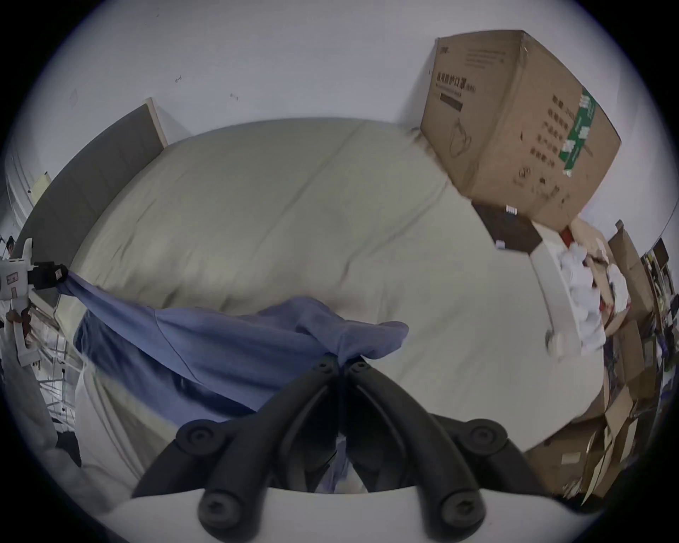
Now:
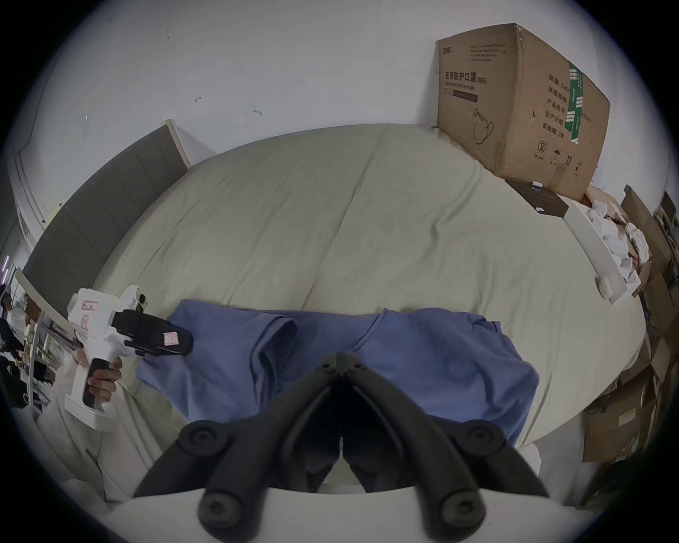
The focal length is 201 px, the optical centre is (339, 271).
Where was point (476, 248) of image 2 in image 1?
[391, 291]
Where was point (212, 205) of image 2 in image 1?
[168, 204]
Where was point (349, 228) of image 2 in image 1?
[266, 253]
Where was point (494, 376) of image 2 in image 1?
hidden
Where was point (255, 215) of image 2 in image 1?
[196, 225]
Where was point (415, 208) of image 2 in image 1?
[341, 234]
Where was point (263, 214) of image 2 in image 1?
[202, 224]
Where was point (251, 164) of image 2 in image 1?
[214, 157]
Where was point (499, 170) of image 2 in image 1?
[467, 190]
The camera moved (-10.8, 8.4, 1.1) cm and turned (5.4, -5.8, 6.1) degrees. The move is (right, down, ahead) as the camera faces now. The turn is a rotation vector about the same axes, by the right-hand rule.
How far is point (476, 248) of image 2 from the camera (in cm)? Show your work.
Same point in image 1: (391, 291)
Lens distortion: too large to triangulate
Depth ≈ 27.3 cm
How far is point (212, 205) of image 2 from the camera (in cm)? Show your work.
Same point in image 1: (168, 204)
Lens distortion: too large to triangulate
Depth ≈ 46.8 cm
